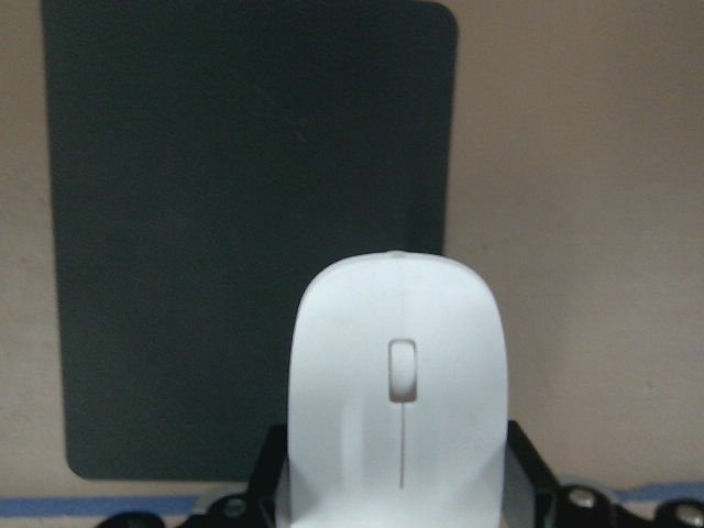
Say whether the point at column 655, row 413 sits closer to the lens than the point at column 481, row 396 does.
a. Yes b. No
b
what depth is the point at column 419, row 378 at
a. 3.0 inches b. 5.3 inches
b
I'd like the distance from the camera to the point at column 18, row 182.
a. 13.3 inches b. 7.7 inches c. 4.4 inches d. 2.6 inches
b
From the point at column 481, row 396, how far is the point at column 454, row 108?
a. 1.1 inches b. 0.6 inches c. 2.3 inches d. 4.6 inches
d
